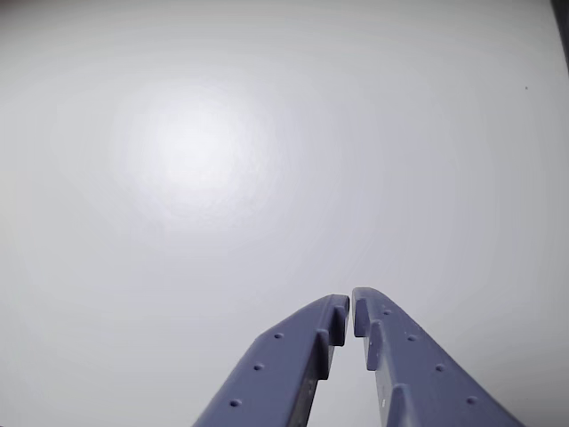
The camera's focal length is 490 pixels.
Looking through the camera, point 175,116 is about 31.4 cm away.
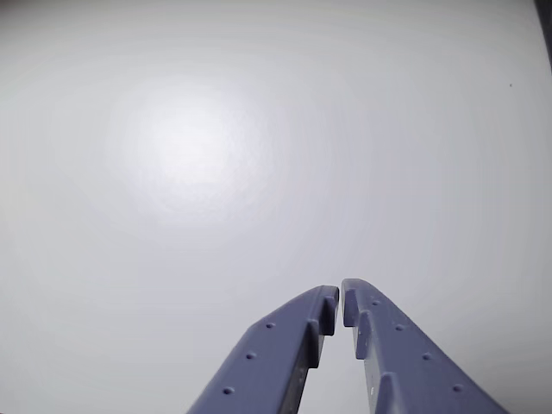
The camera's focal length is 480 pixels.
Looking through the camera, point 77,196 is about 30.2 cm away.
